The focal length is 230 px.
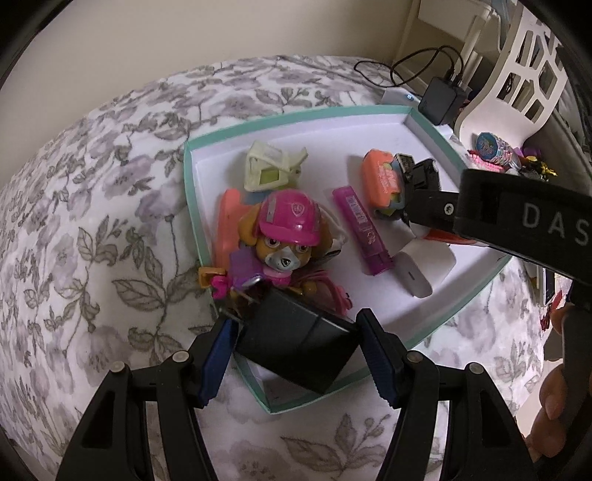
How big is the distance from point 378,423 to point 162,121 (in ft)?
1.354

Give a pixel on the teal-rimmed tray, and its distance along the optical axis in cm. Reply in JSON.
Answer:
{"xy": [192, 207], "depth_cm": 15.9}

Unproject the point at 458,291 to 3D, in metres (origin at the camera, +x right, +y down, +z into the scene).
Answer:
(0.155, 0.035, 0.172)

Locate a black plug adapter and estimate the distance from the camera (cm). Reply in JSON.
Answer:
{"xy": [296, 348], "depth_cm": 9.9}

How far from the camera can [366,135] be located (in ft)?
0.777

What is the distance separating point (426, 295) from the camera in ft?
0.504

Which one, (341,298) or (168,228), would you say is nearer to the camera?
(341,298)

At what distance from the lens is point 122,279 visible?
159 millimetres

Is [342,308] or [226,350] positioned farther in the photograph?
[342,308]

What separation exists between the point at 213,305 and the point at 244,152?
151 millimetres

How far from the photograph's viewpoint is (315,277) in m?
0.150

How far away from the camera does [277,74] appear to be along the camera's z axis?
0.291 meters

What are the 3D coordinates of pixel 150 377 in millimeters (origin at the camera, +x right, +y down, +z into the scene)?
(-54, 46, 63)

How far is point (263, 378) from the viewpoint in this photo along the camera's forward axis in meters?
0.141

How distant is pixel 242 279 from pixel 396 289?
0.404 feet

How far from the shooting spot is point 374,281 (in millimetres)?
172

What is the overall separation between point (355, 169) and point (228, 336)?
0.193 meters

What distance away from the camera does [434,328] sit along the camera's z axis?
13.4cm

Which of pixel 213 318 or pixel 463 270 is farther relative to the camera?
pixel 463 270
